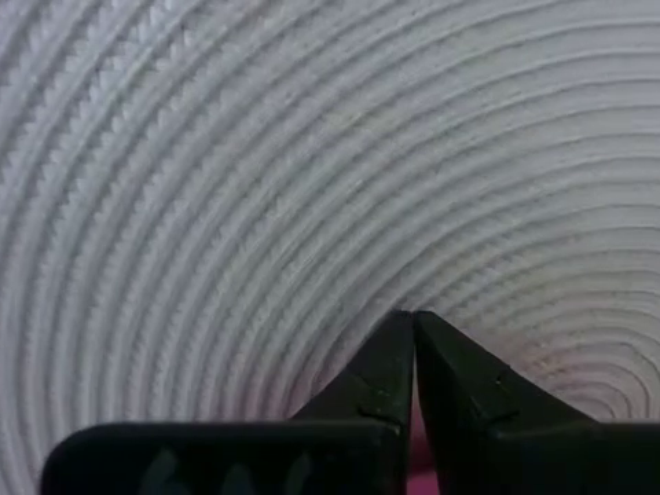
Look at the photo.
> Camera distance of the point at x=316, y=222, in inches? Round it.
4 in.
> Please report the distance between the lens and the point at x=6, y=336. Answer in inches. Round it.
4 in.
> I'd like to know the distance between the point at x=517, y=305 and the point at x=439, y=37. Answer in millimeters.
65 mm.
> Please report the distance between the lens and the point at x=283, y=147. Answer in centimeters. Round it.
9 cm.
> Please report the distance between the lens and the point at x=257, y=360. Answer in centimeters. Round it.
11 cm.
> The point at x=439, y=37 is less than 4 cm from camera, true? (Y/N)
N.
